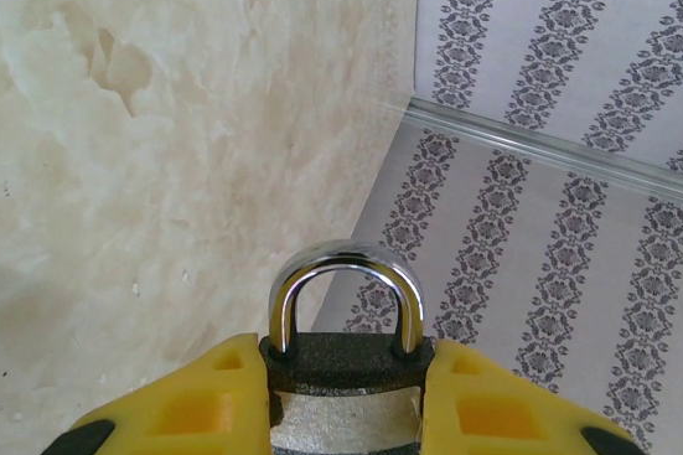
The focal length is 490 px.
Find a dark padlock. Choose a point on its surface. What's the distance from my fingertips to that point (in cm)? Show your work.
Where the fingertips would meet: at (346, 371), depth ~ 9.4 cm
Dark padlock: at (346, 391), depth ~ 8.4 cm
Ahead = object depth - fingertip depth = 8.4 - 9.4 = -1.0 cm
Right of the fingertips ~ 0.0 cm
Down from the fingertips ~ 0.0 cm
Total distance = sqrt(ahead**2 + right**2 + down**2) = sqrt((-1.0)**2 + 0.0**2 + 0.0**2) = 1.0 cm
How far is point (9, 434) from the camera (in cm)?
22.3
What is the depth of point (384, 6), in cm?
55.9
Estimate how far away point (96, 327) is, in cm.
25.7
